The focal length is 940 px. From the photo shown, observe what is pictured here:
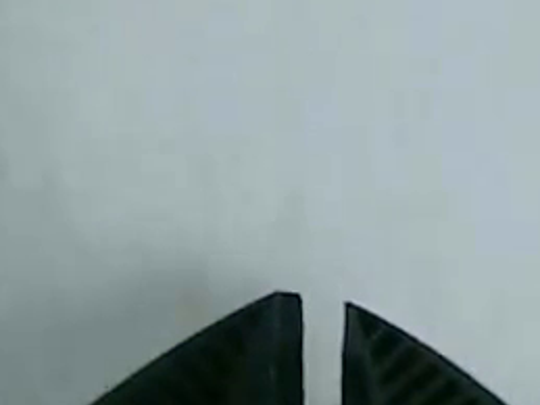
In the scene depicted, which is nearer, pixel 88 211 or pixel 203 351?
pixel 203 351

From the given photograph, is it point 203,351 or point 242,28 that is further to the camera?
point 242,28

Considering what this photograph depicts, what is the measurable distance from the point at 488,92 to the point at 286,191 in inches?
1.39

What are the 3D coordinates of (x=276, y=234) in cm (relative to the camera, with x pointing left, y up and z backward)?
(-0.1, -0.5, -14.9)

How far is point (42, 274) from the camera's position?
0.153 metres

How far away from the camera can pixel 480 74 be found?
146 mm

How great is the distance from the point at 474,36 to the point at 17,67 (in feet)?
0.244

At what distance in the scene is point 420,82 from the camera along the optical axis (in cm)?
14.7

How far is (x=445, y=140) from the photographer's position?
146mm

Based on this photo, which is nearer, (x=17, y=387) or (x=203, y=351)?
(x=203, y=351)

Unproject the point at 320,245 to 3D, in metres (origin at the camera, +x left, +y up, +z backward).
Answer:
(-0.008, -0.007, -0.148)

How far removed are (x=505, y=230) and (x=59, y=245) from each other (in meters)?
0.070

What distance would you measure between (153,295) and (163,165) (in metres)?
0.021

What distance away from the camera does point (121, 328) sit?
15.1 centimetres

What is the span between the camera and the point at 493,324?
141 mm

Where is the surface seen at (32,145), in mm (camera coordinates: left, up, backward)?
(38, 9, -156)

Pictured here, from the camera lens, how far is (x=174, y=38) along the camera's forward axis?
0.154m

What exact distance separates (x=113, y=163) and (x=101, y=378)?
34 millimetres

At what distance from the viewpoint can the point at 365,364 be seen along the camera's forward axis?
11.7 centimetres

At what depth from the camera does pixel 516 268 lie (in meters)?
0.142

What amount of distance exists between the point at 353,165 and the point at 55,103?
0.050 m
